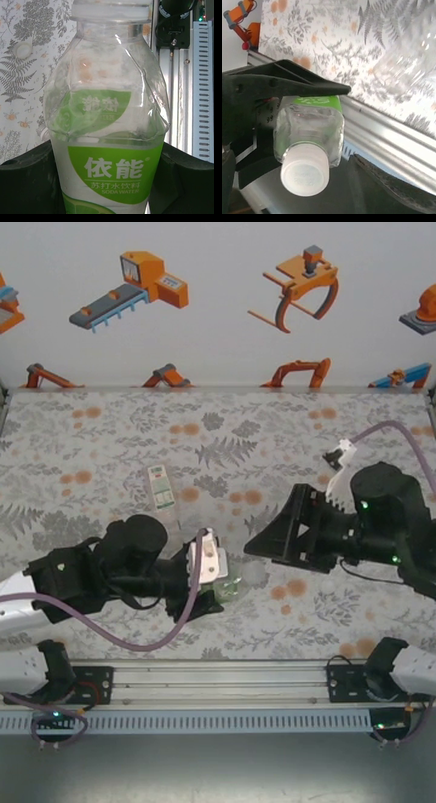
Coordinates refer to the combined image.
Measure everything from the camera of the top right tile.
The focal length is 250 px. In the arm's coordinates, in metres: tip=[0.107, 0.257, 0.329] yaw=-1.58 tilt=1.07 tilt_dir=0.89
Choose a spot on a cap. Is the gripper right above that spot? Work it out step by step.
Cap: pixel (305, 176)
Spot straight below the gripper: (309, 152)
Error right in the picture ≈ 0.000 m
Error up in the picture ≈ -0.016 m
Picture right, in the arm's axes = (cos(yaw), sin(yaw)) = (cos(-1.58), sin(-1.58)) = (-0.009, -1.000)
Picture up, in the arm's axes = (-sin(yaw), cos(yaw)) = (1.000, -0.009)
Move = error right × picture right + error up × picture up = 0.000 × (-0.009, -1.000) + (-0.016) × (1.000, -0.009) = (-0.016, 0.000) m
Target = tip + move = (0.107, 0.257) + (-0.016, 0.000) = (0.091, 0.257) m
Length of the move = √((-0.016)² + 0.000²) = 0.016 m
Lined up (within 0.02 m)? 0.016 < 0.02, so yes
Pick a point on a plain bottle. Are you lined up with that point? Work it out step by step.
Plain bottle: pixel (420, 43)
Spot straight below the gripper: (309, 152)
Error right in the picture ≈ -0.109 m (measured parallel to the ground, though from here the point appears right of the landing spot)
Error up in the picture ≈ 0.072 m
Picture right, in the arm's axes = (cos(yaw), sin(yaw)) = (cos(-1.58), sin(-1.58)) = (-0.009, -1.000)
Picture up, in the arm's axes = (-sin(yaw), cos(yaw)) = (1.000, -0.009)
Move = error right × picture right + error up × picture up = -0.109 × (-0.009, -1.000) + 0.072 × (1.000, -0.009) = (0.073, 0.108) m
Target = tip + move = (0.107, 0.257) + (0.073, 0.108) = (0.180, 0.365) m
Length of the move = √(0.073² + 0.108²) = 0.130 m
Lined up (within 0.02 m)? 0.130 ≥ 0.02, so no
